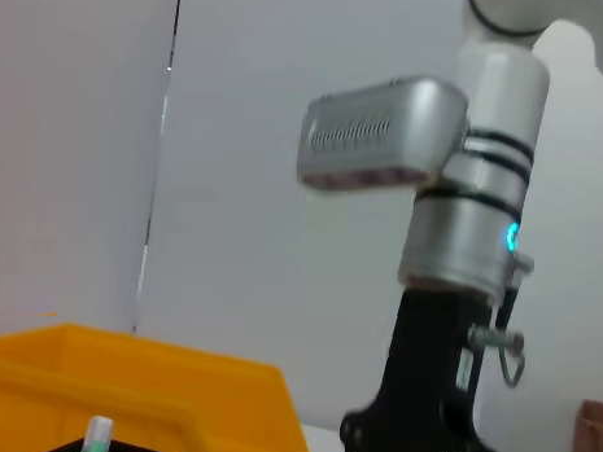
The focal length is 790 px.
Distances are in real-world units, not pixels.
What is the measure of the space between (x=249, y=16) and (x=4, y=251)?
1.267ft

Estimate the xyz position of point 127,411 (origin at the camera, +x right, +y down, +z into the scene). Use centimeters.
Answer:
(-10.0, 10.7, 45.7)

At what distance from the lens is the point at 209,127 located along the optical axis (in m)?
0.901

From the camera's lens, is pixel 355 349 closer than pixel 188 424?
No

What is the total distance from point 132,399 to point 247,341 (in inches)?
17.30

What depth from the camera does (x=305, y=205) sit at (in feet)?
2.862

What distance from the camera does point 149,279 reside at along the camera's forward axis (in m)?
0.922

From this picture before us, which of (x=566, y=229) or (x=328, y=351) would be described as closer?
(x=328, y=351)

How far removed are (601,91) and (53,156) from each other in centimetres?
226.2

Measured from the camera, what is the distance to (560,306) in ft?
8.689

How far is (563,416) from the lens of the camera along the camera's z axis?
2635 mm

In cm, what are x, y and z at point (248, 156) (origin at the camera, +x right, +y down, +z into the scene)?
(-6.0, -7.9, 88.9)

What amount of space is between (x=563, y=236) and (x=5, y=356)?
7.716ft

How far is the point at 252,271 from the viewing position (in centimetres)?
88.9

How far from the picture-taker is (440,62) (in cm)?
83.4

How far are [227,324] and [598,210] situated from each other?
202.8cm

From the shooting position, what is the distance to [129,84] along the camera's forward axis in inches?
32.81

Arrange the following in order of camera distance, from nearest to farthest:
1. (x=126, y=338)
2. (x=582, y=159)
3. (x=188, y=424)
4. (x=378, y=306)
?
(x=188, y=424), (x=126, y=338), (x=378, y=306), (x=582, y=159)

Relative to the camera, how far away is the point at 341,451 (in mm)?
776

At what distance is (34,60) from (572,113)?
2.263 metres

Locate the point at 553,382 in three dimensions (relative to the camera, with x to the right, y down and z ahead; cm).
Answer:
(83.3, 52.0, 264.7)

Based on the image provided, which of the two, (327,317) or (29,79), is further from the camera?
(327,317)

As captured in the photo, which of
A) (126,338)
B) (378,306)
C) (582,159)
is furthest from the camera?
(582,159)
